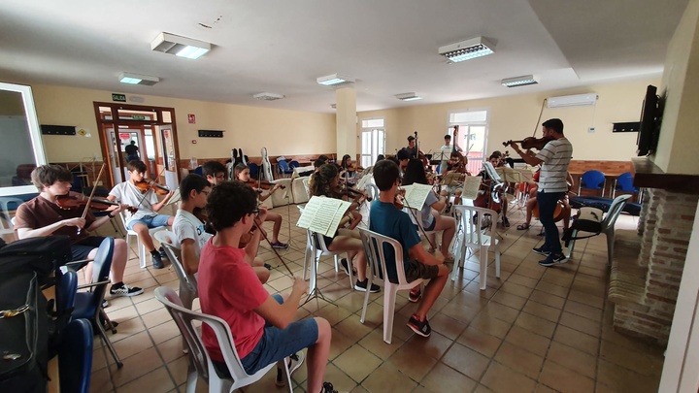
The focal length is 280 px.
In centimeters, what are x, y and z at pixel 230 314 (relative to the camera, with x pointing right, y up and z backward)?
(-45, -44, -104)

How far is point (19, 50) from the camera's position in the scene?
3.45m

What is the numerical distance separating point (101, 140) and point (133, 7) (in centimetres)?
542

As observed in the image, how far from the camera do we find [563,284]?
8.52 ft

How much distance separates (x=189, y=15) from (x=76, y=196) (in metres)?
1.87

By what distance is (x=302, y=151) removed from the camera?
33.9ft

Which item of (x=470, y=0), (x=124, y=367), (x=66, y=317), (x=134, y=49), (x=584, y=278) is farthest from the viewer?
(x=134, y=49)

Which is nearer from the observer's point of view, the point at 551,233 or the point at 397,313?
the point at 397,313

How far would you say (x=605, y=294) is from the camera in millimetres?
2418

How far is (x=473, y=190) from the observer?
3.10 m

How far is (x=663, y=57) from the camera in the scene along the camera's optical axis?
3574 millimetres

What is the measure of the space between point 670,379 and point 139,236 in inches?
155

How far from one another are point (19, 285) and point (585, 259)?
177 inches

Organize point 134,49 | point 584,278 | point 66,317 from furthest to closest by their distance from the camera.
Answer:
point 134,49 > point 584,278 > point 66,317

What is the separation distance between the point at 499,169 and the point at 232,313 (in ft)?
13.5

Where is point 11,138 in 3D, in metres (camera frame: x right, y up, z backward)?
(-3.88, 0.67, -3.16)

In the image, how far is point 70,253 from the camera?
4.87 ft

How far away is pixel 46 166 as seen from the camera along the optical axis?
2.12 m

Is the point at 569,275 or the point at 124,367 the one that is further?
the point at 569,275

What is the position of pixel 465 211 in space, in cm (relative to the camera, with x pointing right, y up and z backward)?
(111, -14, -264)

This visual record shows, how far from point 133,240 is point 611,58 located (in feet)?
22.9

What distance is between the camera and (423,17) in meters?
2.60
